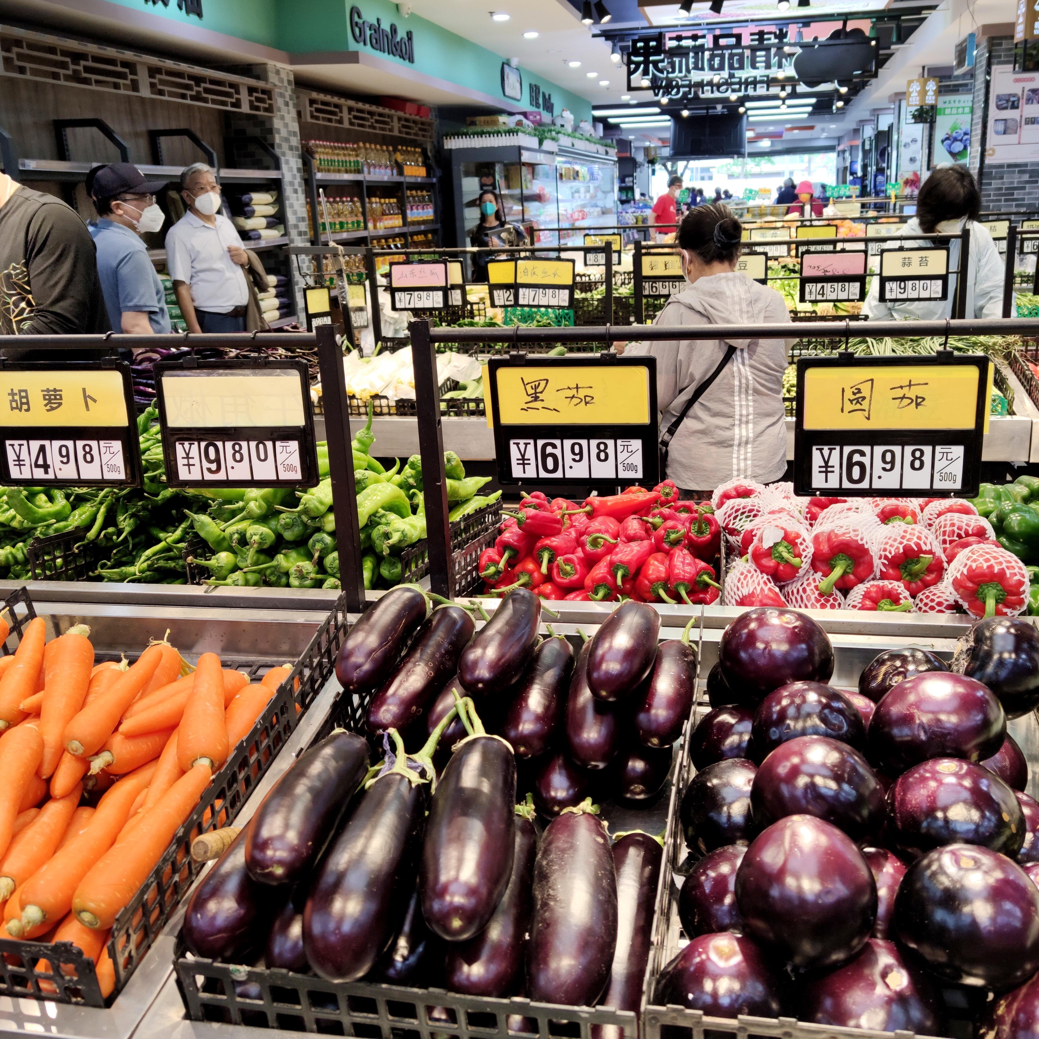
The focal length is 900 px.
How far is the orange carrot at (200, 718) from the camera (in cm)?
146.2
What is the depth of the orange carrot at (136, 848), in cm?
121.4
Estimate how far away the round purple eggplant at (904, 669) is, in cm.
139.0
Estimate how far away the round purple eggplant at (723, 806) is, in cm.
120.9
